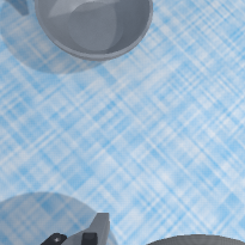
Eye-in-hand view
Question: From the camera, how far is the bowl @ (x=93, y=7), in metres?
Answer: Estimated at 0.324 metres.

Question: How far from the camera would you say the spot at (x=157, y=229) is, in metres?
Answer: About 0.280 metres from the camera.

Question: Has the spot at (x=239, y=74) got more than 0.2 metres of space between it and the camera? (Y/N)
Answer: Y

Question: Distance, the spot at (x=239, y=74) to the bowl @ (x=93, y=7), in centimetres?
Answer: Around 16.1 centimetres.

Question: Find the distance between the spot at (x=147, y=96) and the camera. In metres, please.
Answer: Maybe 0.309 metres.

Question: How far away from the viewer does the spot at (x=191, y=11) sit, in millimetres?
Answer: 335 millimetres, roughly.

